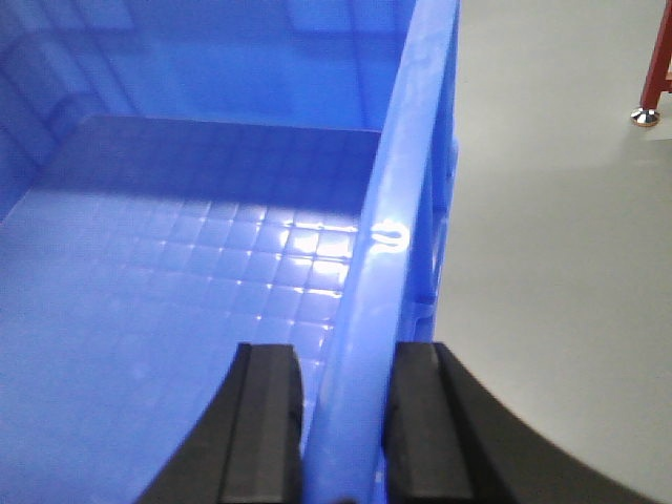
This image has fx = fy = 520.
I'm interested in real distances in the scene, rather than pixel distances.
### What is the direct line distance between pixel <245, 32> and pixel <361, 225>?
~23.5 cm

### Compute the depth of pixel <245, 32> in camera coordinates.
Around 32.3 cm.

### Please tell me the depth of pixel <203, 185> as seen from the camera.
It's roughly 37.1 cm from the lens.

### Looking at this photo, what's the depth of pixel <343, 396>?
10.4 cm.

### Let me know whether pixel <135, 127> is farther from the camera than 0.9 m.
no

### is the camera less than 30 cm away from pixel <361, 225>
yes

